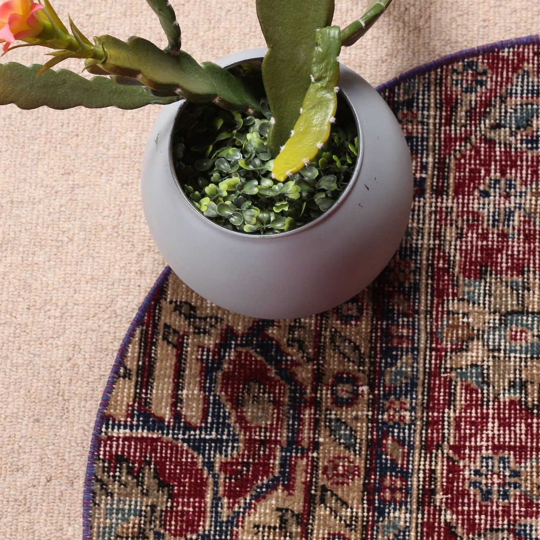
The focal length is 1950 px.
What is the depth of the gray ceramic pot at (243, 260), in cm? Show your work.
Edge pixels: (140, 189), (412, 189)
Real size ≈ 18.8 cm
Size in pixels = 412 - 140 = 272 px
Distance = focal length · real size / size in pixels = 1950 · 18.8 / 272 = 134.8 cm
